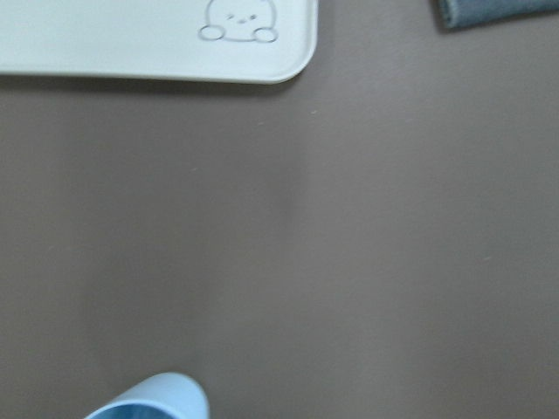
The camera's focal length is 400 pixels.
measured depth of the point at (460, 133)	0.318 m.
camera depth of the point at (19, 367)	0.288 m.
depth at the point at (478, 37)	0.327 m.
